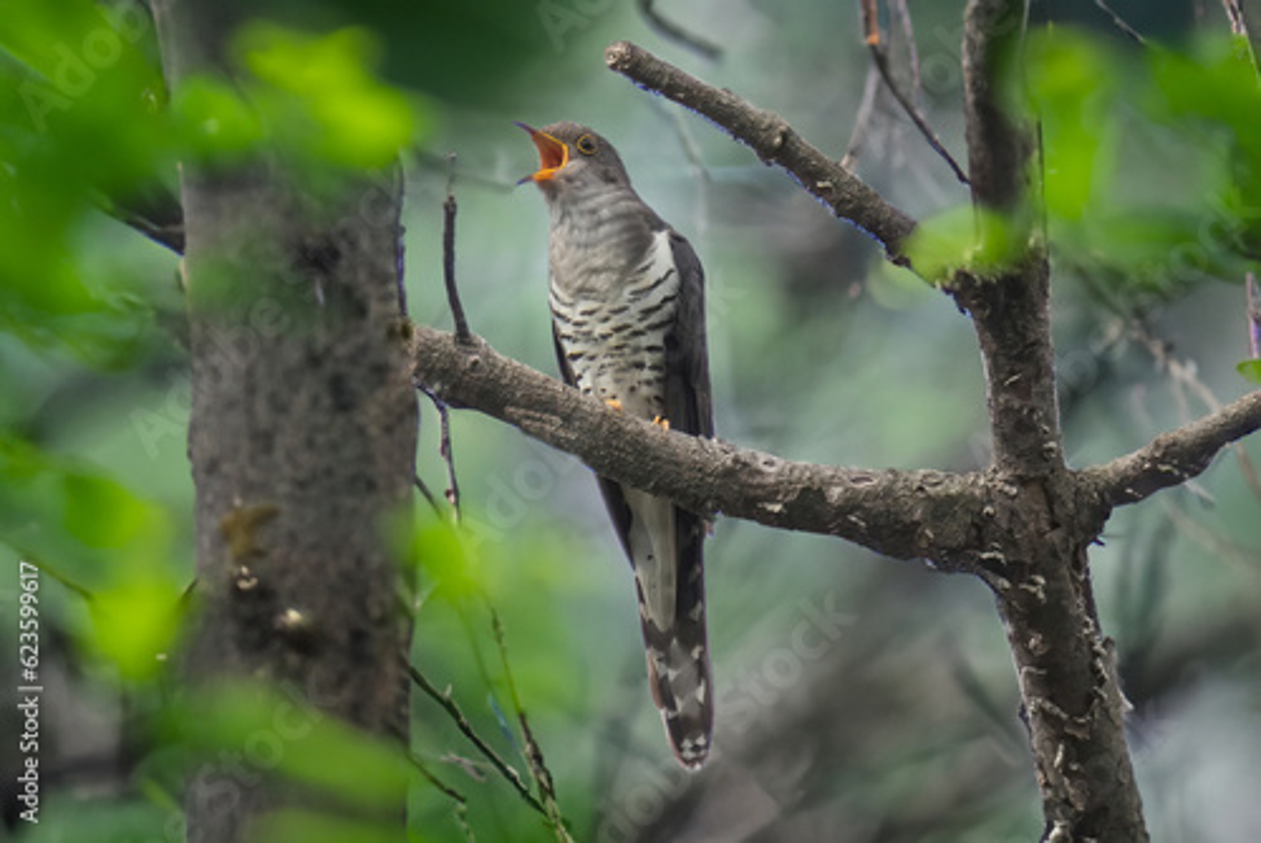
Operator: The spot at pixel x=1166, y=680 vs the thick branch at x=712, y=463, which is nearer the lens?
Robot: The thick branch at x=712, y=463
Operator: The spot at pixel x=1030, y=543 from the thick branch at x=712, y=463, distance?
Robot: 126 mm
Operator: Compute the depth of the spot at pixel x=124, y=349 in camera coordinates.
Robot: 503 mm
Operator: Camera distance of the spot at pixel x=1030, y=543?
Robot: 787 mm
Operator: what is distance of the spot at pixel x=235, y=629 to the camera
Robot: 542 mm
